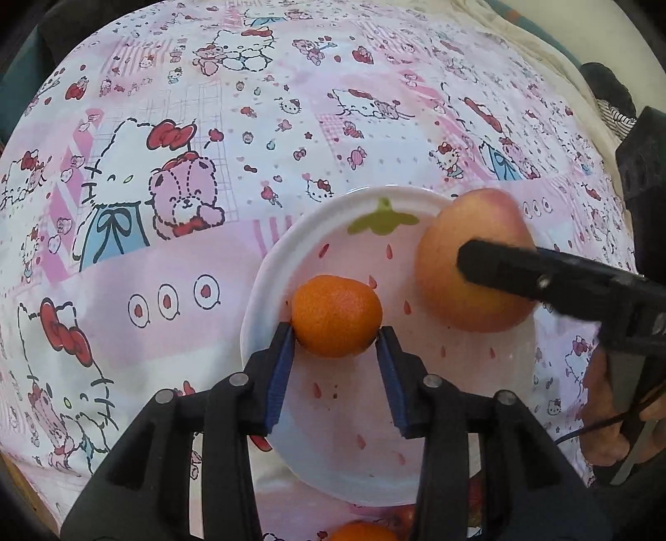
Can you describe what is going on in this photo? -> Black gripper jaws reach in from the bottom around a small citrus fruit on a plate, next to a larger round fruit. A second black gripper comes in from the right, with part of a person's hand near it. Everything sits over a cloth covered in cartoon characters.
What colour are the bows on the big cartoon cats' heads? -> The bows are red.
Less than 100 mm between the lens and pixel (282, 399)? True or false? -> true
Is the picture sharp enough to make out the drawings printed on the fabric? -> Yes, the printed drawings are clear enough to make out, though the image is a little soft.
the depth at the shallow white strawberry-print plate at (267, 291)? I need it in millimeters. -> Roughly 121 mm from the viewpoint.
